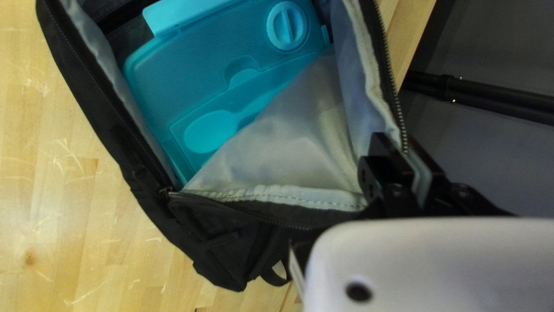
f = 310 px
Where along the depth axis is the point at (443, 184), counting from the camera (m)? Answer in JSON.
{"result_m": 0.118}
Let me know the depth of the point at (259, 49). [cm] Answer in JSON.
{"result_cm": 27.4}
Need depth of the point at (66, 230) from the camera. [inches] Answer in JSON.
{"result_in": 14.3}
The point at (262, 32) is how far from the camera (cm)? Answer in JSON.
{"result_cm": 26.9}
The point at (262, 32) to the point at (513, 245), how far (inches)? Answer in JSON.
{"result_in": 9.6}
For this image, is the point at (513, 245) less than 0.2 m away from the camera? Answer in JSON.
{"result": true}
